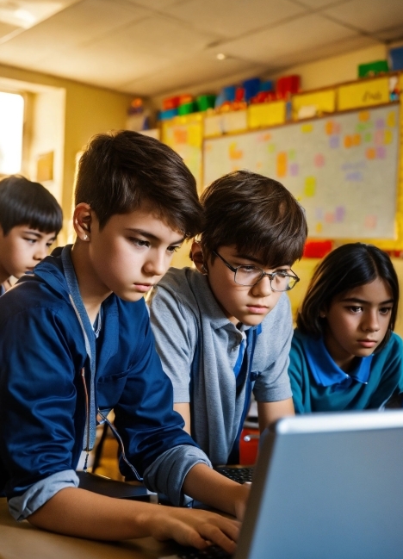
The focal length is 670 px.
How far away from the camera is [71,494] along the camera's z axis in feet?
2.83

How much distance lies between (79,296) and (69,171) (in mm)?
4567

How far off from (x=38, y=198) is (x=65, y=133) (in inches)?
127

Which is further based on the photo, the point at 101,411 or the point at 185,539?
the point at 101,411

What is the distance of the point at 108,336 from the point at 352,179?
10.5 feet

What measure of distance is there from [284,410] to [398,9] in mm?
2744

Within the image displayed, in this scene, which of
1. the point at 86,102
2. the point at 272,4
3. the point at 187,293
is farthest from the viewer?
the point at 86,102

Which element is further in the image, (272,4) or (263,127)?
(263,127)

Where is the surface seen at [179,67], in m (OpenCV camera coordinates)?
(-0.15, -1.49, 4.75)

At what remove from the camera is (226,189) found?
1.39m

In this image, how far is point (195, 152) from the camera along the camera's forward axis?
515 centimetres

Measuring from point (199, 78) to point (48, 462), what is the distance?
448 cm

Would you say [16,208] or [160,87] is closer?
[16,208]

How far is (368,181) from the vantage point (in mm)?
3934

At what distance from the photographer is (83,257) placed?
106 cm

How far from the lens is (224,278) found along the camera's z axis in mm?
1348

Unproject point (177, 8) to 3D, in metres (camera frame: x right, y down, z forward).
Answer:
(-0.13, -1.46, 3.64)

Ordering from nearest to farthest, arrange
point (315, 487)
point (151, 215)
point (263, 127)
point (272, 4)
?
1. point (315, 487)
2. point (151, 215)
3. point (272, 4)
4. point (263, 127)

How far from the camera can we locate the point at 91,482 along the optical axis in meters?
1.05

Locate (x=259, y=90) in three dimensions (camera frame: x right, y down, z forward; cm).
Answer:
(40, -132, 468)

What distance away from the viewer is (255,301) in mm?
1315

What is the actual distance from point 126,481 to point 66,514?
32 centimetres

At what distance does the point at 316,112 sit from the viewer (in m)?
4.24
